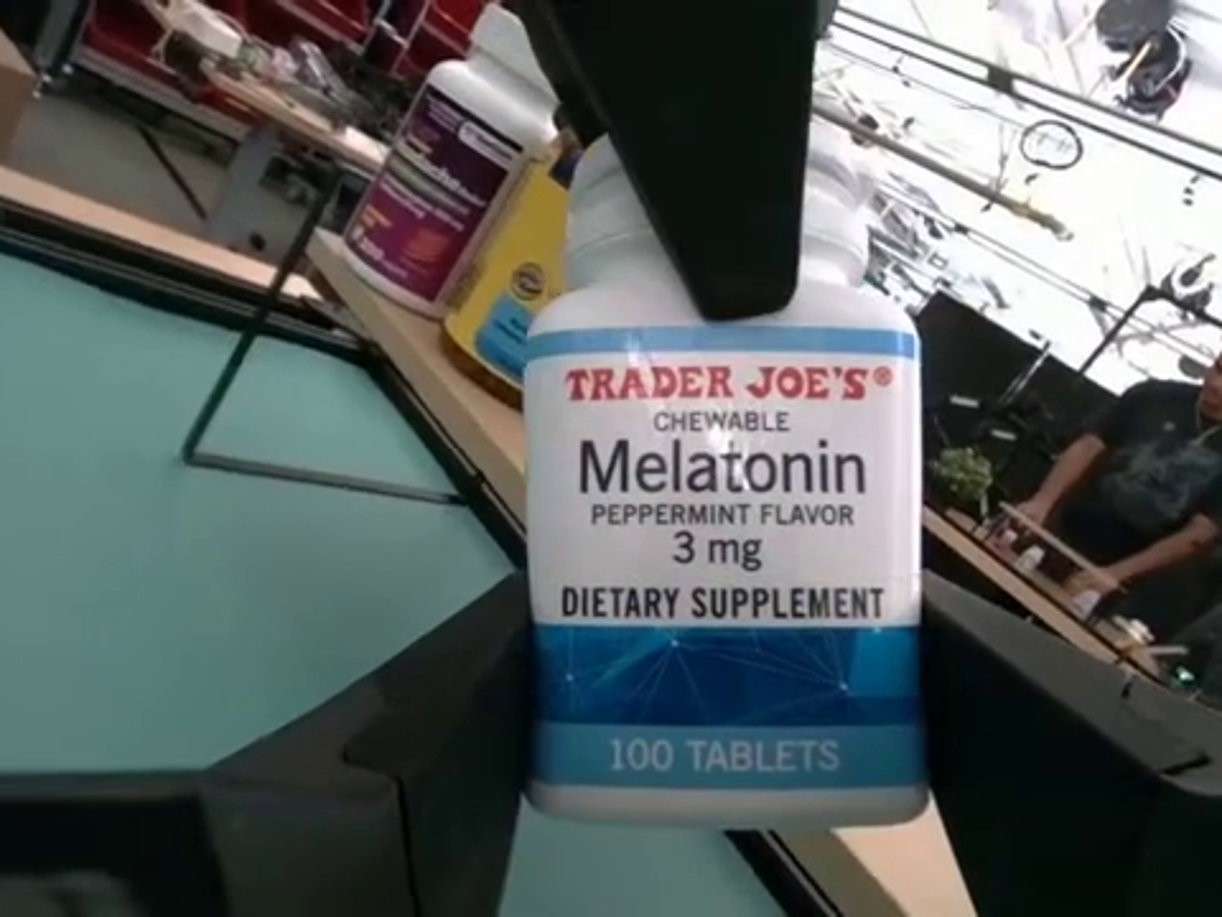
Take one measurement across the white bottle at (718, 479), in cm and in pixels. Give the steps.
Real size ≈ 4.4 cm
Edges: (530, 483), (917, 476)
Size in the image = √((917 - 530)² + (483 - 476)²) = 387 px
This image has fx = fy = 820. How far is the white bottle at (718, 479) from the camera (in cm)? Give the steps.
Distance = focal length · real size / size in the image = 820 · 4.4 / 387 = 9.3 cm
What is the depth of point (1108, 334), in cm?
377.7
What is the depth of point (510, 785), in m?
0.088
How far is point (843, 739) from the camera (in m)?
0.086
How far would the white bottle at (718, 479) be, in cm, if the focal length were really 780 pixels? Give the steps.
Distance = focal length · real size / size in the image = 780 · 4.4 / 387 = 8.9 cm
